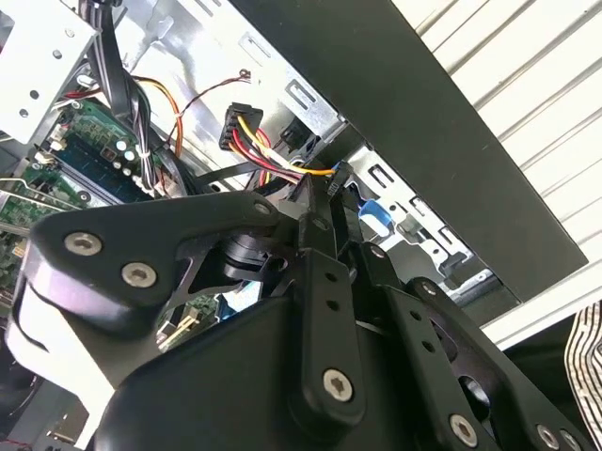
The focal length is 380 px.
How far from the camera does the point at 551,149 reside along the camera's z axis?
329 mm

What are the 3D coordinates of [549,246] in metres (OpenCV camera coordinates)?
(0.114, 0.010, 0.168)

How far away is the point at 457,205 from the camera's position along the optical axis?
0.156 metres

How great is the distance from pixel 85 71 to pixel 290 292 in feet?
0.784

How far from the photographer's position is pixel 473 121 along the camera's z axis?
0.137m

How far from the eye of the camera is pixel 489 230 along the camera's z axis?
16.3 centimetres

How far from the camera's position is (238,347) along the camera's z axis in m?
0.068

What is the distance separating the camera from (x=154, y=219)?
84 mm

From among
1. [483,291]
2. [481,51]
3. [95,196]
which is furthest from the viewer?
[95,196]

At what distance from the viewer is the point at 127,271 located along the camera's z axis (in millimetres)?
69

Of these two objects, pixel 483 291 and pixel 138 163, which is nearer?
pixel 483 291

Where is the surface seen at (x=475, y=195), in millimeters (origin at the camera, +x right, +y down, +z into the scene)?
(73, -12, 154)

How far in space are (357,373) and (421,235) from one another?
0.434 feet

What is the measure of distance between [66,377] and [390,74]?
125mm

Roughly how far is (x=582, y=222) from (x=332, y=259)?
15.07 inches

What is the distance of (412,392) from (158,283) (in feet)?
0.178

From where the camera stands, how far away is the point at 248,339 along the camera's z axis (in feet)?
0.232

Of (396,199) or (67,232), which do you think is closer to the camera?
(67,232)

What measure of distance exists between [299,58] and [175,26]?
0.198m

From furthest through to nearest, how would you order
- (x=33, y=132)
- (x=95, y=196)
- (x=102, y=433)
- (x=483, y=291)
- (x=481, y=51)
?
(x=95, y=196), (x=481, y=51), (x=483, y=291), (x=33, y=132), (x=102, y=433)

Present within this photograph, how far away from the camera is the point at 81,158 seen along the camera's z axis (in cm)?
29.5

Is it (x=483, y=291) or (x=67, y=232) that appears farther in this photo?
(x=483, y=291)

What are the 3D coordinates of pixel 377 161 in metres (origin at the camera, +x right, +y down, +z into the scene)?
(0.032, -0.025, 0.151)
